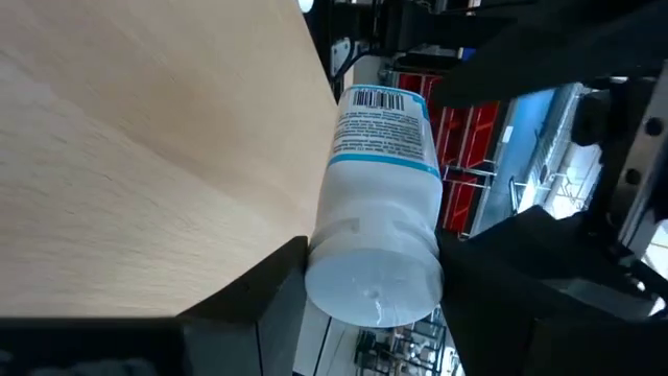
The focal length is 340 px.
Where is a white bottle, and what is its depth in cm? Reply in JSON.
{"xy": [374, 273], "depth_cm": 8.8}
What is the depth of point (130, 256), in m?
0.109
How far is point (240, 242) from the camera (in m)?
0.170
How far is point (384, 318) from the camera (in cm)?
9.6
